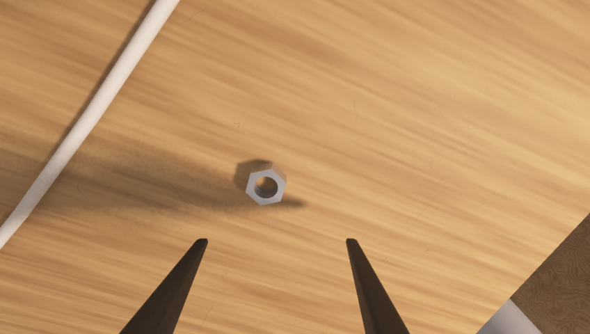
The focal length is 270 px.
is the nut near (264, 193) closer than 8.6 cm to the camera
Answer in JSON.
=> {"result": false}
How far away from the viewer does the spot at pixel (348, 282) sit in cm? Answer in JSON.
=> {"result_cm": 17.7}
depth of the spot at pixel (188, 65)
Give it in cm. Answer in JSON.
=> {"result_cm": 12.5}
